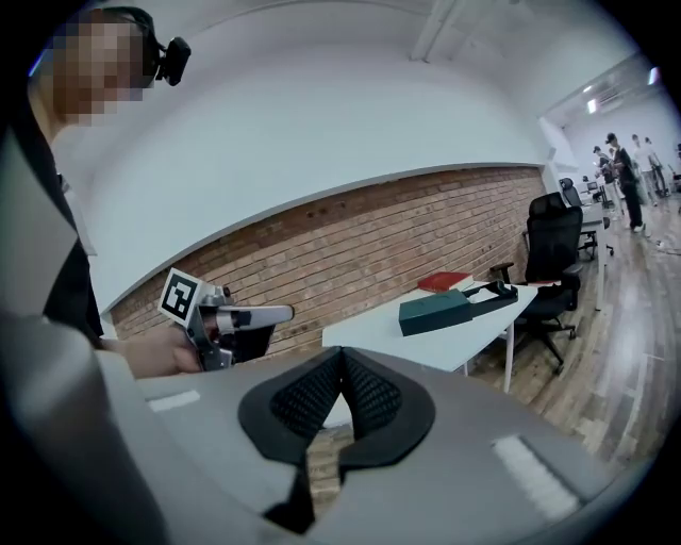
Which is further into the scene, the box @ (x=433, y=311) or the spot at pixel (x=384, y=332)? spot at pixel (x=384, y=332)
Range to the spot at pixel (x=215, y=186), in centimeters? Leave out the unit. 66.8
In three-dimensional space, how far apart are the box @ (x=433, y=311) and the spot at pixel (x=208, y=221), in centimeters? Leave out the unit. 109.2
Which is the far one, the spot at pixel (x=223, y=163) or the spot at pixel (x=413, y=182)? spot at pixel (x=413, y=182)
